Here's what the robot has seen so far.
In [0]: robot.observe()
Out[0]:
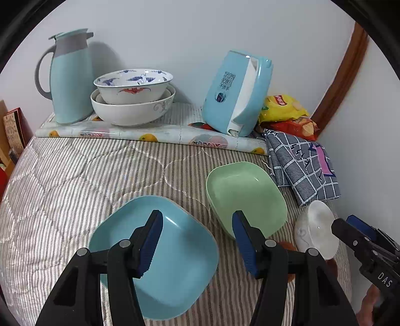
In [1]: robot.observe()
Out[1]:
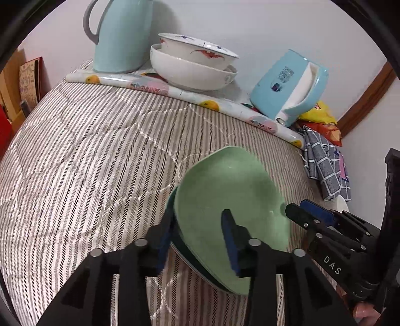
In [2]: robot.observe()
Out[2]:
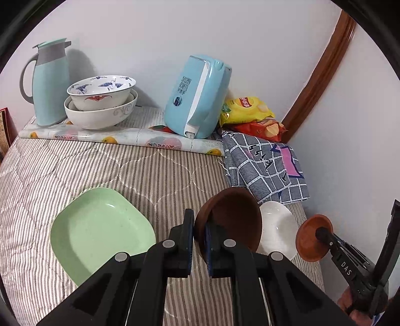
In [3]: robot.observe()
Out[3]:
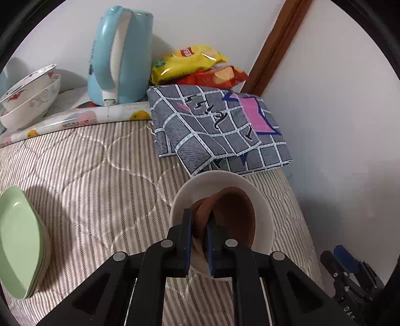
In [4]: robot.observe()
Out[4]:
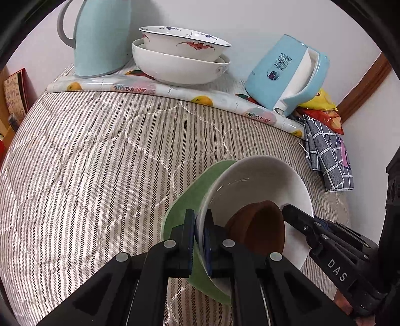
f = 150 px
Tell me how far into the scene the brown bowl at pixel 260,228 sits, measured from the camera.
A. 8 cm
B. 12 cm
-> B
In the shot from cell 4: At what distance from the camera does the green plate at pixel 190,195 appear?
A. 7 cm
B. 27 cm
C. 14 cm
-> C
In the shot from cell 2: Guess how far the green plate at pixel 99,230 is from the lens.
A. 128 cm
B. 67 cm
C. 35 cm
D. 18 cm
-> D
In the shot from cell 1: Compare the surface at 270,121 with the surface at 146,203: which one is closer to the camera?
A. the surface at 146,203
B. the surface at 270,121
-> A
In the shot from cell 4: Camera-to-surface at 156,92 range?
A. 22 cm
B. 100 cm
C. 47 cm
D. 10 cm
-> A
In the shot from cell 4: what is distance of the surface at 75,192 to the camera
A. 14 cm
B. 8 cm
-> A
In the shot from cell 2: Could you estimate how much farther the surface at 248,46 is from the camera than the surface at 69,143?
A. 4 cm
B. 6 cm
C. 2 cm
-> B
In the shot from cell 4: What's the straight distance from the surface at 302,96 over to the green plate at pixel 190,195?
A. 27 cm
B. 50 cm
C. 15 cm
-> A
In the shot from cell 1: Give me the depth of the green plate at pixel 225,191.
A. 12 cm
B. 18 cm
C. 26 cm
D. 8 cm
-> B
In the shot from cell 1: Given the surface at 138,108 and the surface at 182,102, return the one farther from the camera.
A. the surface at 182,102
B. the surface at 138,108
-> A
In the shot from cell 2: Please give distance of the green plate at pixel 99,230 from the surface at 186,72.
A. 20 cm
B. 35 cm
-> B
